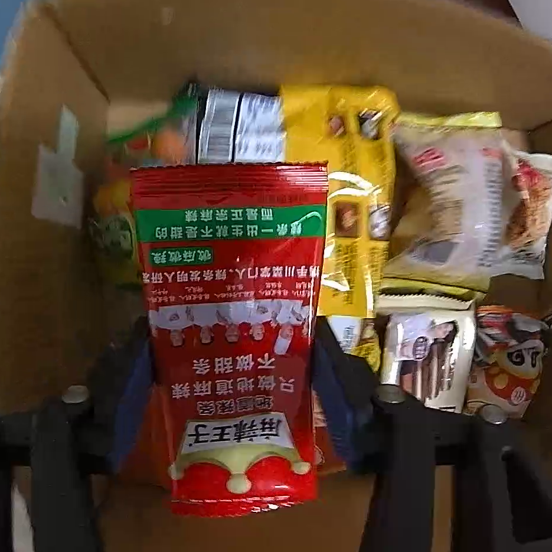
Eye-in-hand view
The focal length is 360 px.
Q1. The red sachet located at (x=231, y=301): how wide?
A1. 1.9 inches

